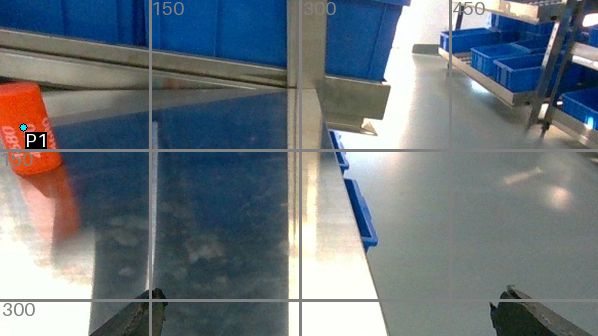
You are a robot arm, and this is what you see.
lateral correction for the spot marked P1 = Left
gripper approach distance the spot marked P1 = 12.1 in
